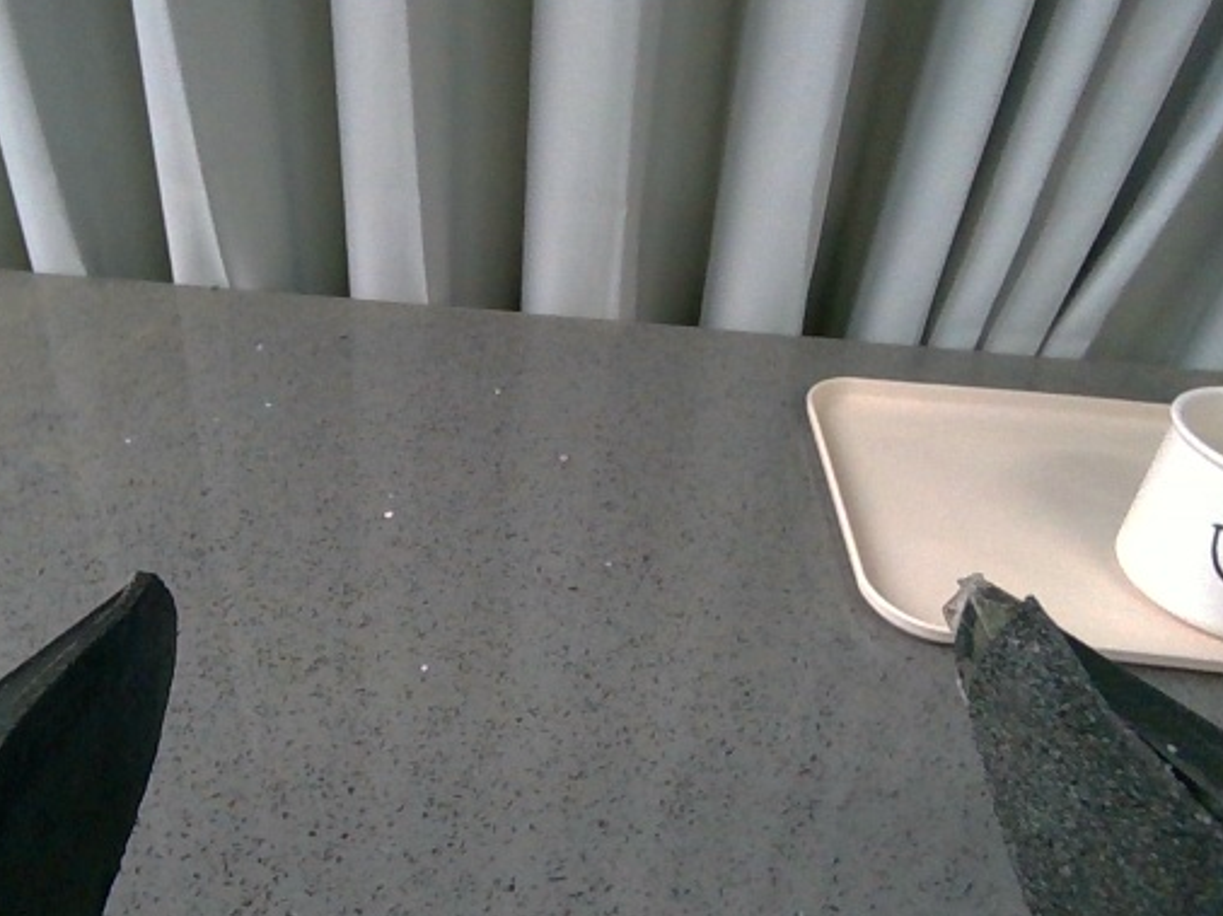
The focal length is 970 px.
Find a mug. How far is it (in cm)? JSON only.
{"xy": [1183, 532], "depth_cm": 40.3}
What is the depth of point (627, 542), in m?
0.476
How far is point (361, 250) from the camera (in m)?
0.697
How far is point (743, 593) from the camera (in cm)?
44.6
